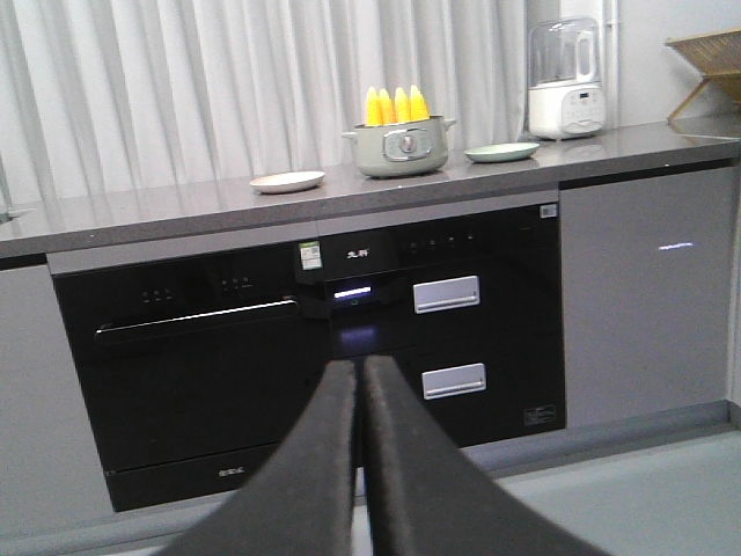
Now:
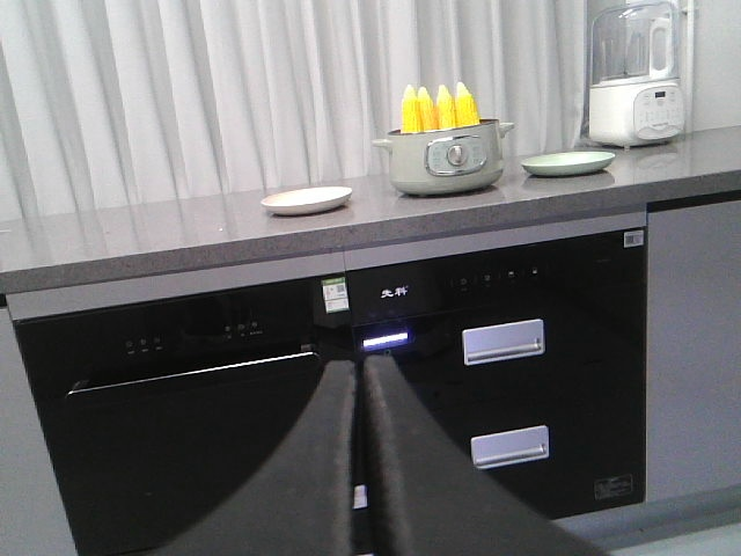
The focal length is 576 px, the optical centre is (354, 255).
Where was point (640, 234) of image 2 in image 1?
[554, 207]
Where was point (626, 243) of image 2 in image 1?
[543, 215]
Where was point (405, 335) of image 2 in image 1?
[368, 288]
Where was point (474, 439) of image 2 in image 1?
[424, 374]
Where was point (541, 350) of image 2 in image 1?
[477, 301]
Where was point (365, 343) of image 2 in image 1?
[336, 295]
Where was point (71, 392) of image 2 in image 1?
[99, 331]
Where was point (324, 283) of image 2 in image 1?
[301, 246]
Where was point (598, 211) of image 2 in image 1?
[519, 188]
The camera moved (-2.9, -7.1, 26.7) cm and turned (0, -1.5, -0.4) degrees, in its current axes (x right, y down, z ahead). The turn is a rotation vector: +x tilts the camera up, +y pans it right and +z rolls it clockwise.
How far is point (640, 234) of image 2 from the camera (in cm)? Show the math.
Same point in image 1: (554, 207)
Lens distortion: small
Without the rotation = (554, 207) rotated by (0, 1.5, 0.4) degrees = (571, 208)
Disparity in x = 571 - 640 = -69 px
Pixels from centre = 571 - 354 = 217 px
Depth = (focal length * move right - pixels from centre * move ahead) / disparity = (576 * (-2.9) - 217 * 26.7) / (-69) = (-1670.4 - 5793.9) / (-69) = -7464.3 / (-69) = 108.2 cm
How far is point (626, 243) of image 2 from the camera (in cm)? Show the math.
Same point in image 1: (543, 215)
Lens distortion: small
Without the rotation = (543, 215) rotated by (0, 1.5, 0.4) degrees = (560, 216)
Disparity in x = 560 - 626 = -66 px
Pixels from centre = 560 - 354 = 206 px
Depth = (focal length * move right - pixels from centre * move ahead) / disparity = (576 * (-2.9) - 206 * 26.7) / (-66) = (-1670.4 - 5500.2) / (-66) = -7170.6 / (-66) = 108.6 cm
